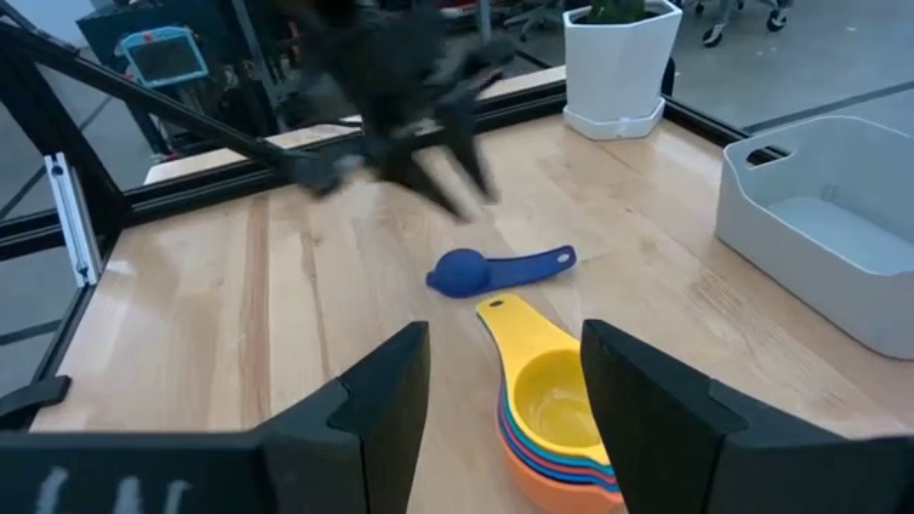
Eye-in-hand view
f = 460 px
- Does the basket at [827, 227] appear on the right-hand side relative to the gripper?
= yes
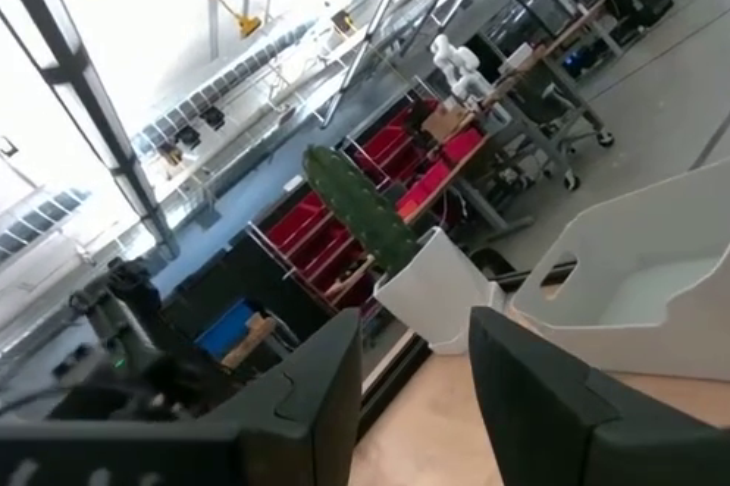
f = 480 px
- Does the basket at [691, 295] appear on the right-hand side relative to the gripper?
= yes
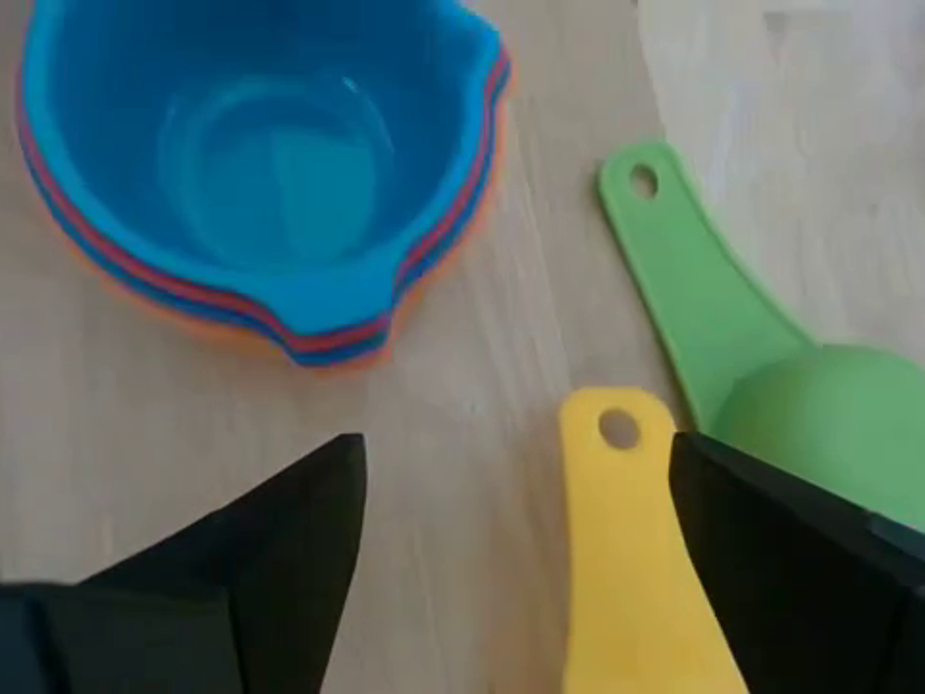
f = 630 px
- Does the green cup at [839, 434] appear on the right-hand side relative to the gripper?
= yes
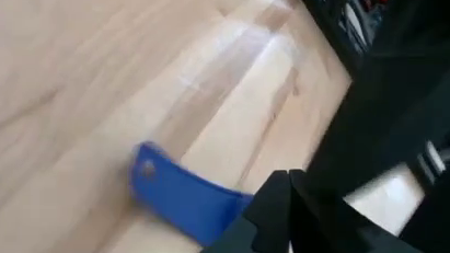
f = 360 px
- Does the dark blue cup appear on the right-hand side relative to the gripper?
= no
